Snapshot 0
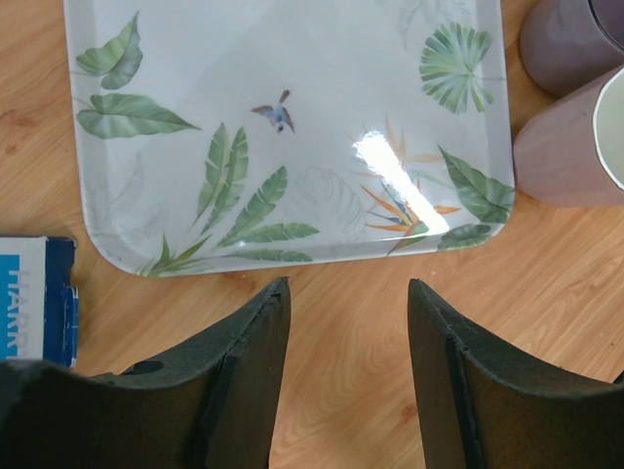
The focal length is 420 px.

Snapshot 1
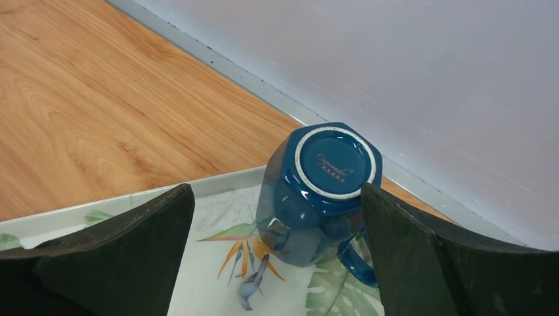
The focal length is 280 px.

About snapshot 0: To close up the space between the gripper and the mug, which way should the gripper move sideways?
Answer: right
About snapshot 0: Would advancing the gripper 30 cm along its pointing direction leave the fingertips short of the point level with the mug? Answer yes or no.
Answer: no
